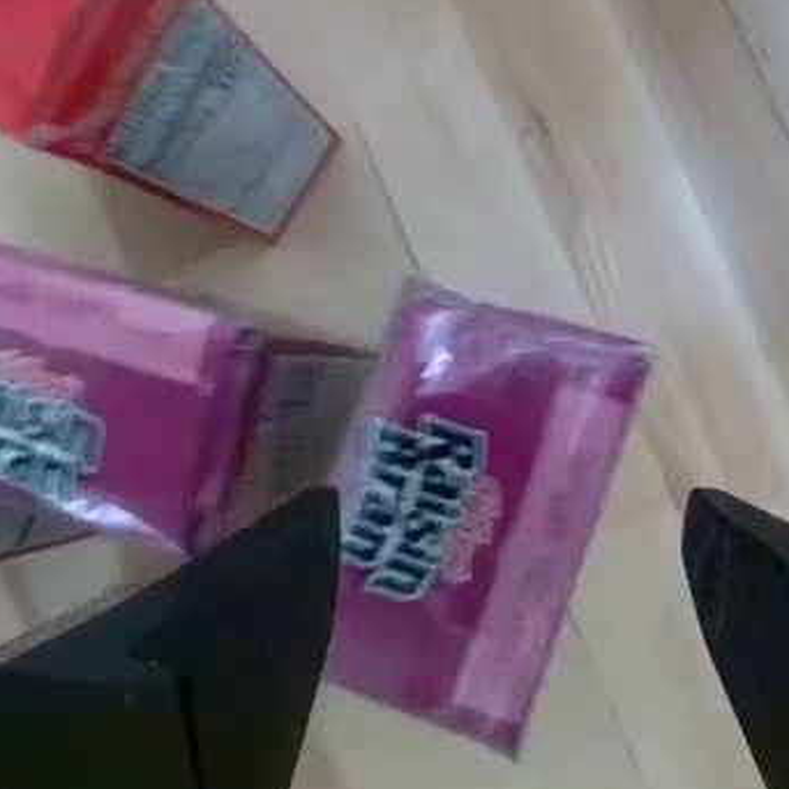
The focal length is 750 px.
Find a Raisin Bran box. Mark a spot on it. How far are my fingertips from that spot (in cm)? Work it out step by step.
Where the fingertips would meet: at (514, 520), depth: about 10.9 cm
Raisin Bran box: at (501, 391), depth: about 11.6 cm
Ahead = object depth - fingertip depth = 11.6 - 10.9 = 0.7 cm
Right of the fingertips: about -0.1 cm
Down from the fingertips: about -1.9 cm
Total distance = sqrt(ahead^2 + right^2 + down^2) = sqrt(0.7^2 + (-0.1)^2 + (-1.9)^2) = 2.0 cm
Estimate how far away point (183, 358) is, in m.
0.120
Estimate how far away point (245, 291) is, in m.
0.242
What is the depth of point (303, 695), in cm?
8.8
